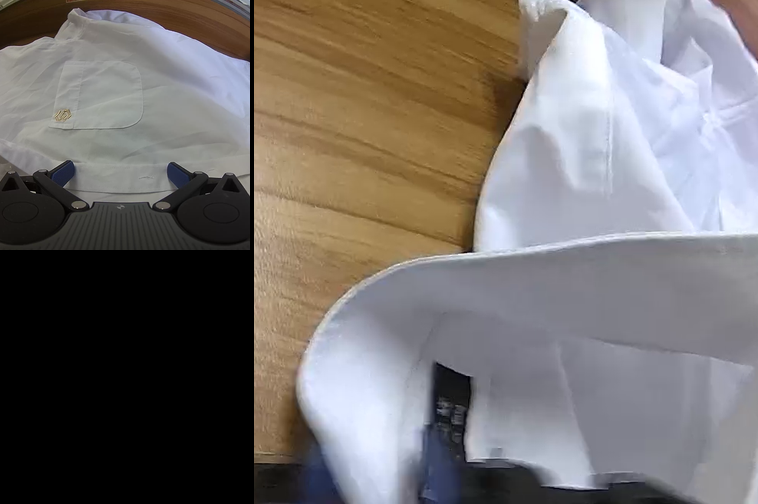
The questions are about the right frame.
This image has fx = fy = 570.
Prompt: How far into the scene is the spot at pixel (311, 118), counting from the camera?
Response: 20.8 cm

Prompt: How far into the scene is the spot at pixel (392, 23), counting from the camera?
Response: 26.0 cm

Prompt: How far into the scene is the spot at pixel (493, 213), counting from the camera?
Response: 21.8 cm

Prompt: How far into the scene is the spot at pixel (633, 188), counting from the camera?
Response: 22.2 cm

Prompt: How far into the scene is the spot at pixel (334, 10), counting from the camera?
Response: 24.2 cm

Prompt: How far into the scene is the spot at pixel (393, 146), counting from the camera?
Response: 22.4 cm

